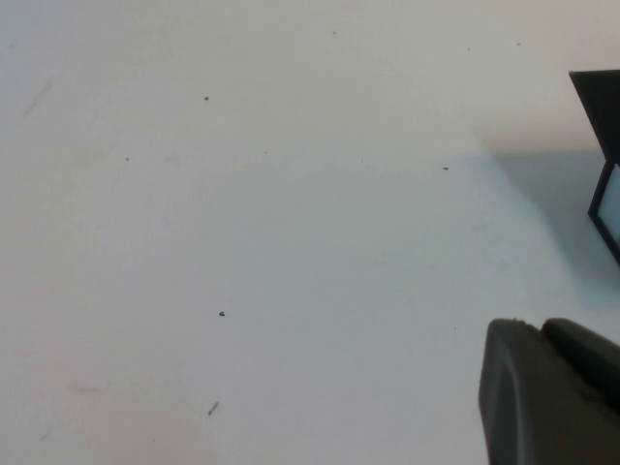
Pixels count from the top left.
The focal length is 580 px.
**How far is pixel (170, 49) to pixel (231, 270)? (Unit: centimetres) Number only.**
24.0

**Could you estimate how far pixel (441, 417) is from the camera? (Unit: centimetres) Number only.**
22.4

**Distance of pixel (170, 49) from the lens? (Unit: centimetres) Number only.**
44.9

**Would you say pixel (335, 343) is behind pixel (161, 104), depth-wise, from the camera's view? Answer yes or no.**
No.

